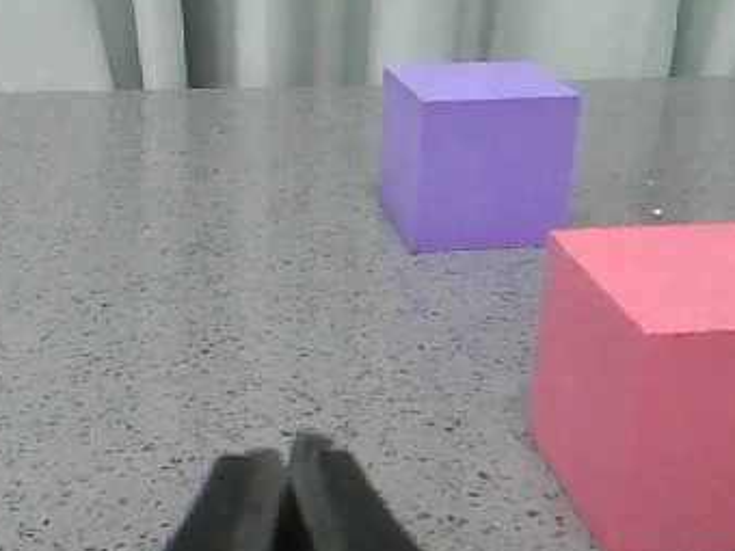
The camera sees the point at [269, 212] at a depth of 44.5cm.
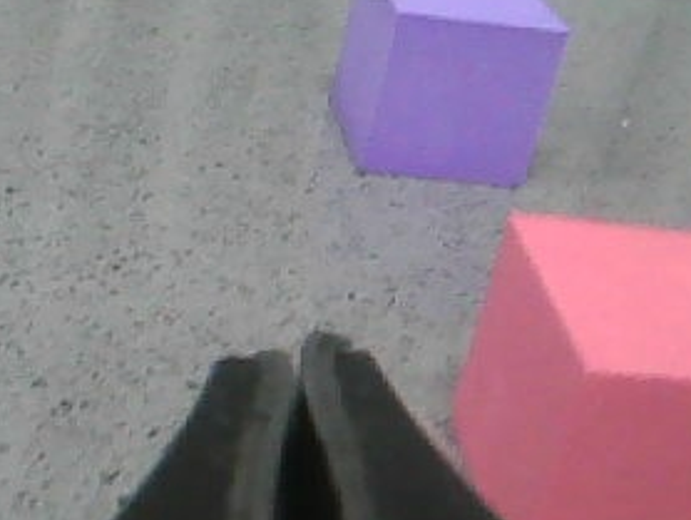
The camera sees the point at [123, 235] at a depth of 35.8cm.
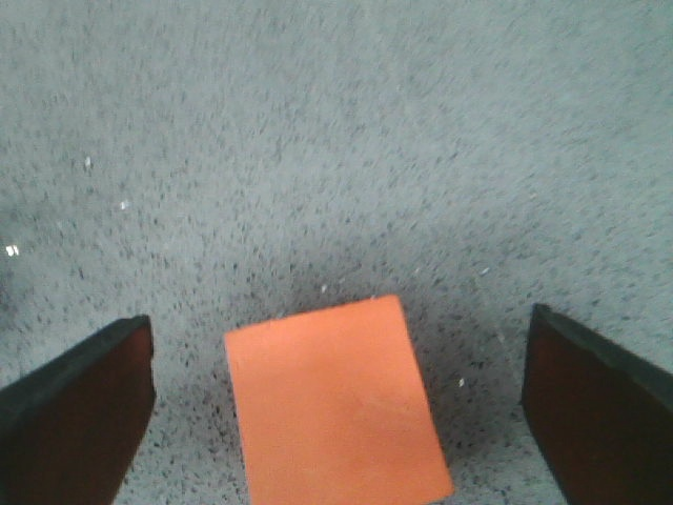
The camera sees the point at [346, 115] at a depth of 28.3cm.
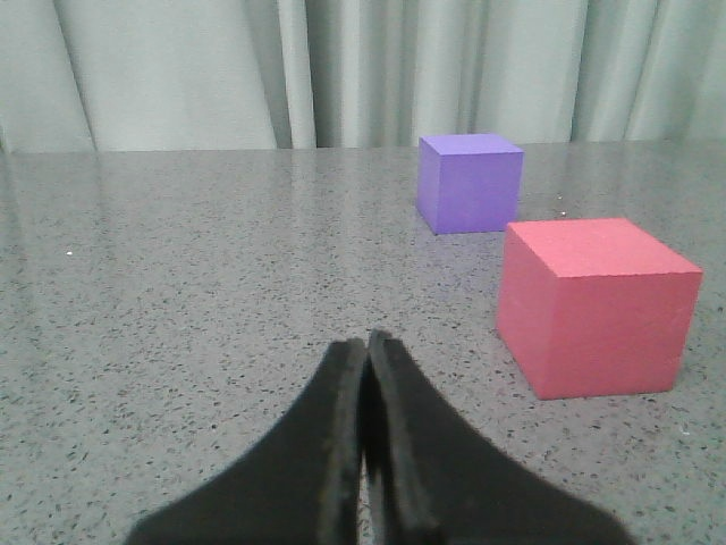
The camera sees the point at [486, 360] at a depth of 26.4cm.
